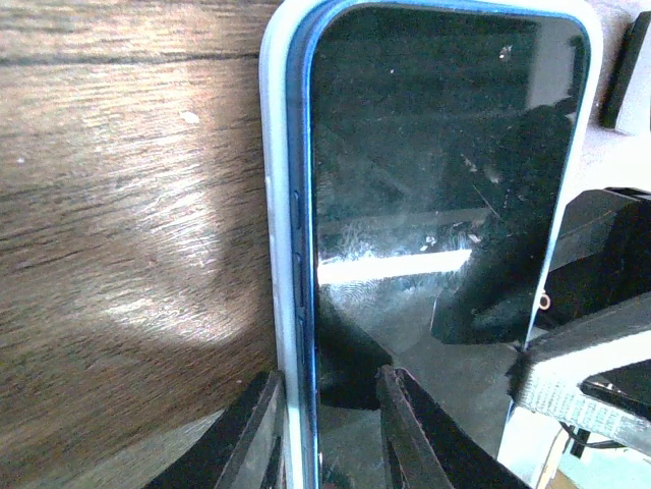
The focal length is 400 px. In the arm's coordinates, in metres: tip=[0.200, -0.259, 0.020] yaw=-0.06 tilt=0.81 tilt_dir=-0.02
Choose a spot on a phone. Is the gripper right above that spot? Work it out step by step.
Phone: pixel (423, 122)
Spot straight below the gripper: (332, 393)
Error right in the picture ~ 0.020 m
Error up in the picture ~ 0.060 m
Picture right, in the arm's axes = (cos(yaw), sin(yaw)) = (cos(-0.06), sin(-0.06)) = (0.998, -0.060)
Picture up, in the arm's axes = (-sin(yaw), cos(yaw)) = (0.060, 0.998)
Move = error right * picture right + error up * picture up = 0.020 * (0.998, -0.060) + 0.060 * (0.060, 0.998) = (0.024, 0.059) m
Target = tip + move = (0.200, -0.259) + (0.024, 0.059) = (0.224, -0.200) m
Distance to move = sqrt(0.024**2 + 0.059**2) = 0.064 m
Lined up (within 0.02 m)? 0.064 >= 0.02, so no
